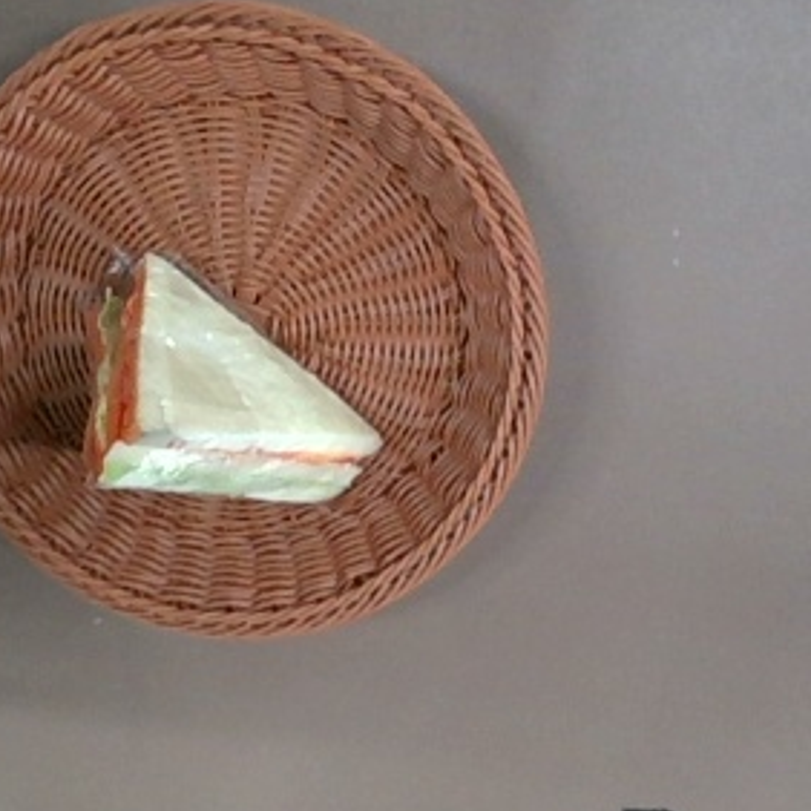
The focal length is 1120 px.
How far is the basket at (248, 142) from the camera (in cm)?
51.4
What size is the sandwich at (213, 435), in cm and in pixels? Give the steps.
Real size ≈ 11.7 cm
Edge pixels: (98, 342), (295, 501)
Size in the image = √((295 − 98)² + (501 − 342)²) = 253 px
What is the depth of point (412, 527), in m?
0.545
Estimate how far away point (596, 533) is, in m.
0.587
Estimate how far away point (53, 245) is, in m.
0.538
